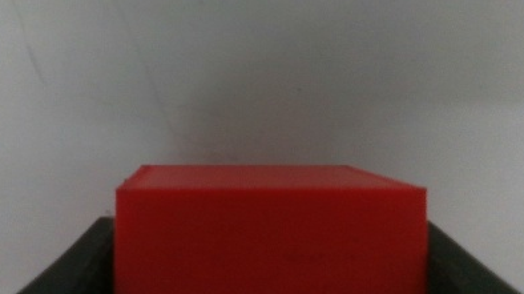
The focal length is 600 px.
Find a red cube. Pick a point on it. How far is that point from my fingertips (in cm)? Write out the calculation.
Where the fingertips would meet: at (253, 275), depth ≈ 11.9 cm
Red cube: at (270, 252), depth ≈ 9.7 cm
Forward = object depth - fingertip depth = 9.7 - 11.9 = -2.2 cm
Right of the fingertips ≈ 0.1 cm
Down from the fingertips ≈ -1.0 cm
Total distance = √(forward² + right² + down²) = √((-2.2)² + 0.1² + (-1.0)²) = 2.4 cm
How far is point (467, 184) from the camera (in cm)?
15.6
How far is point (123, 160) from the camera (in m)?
0.149
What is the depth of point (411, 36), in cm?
15.9
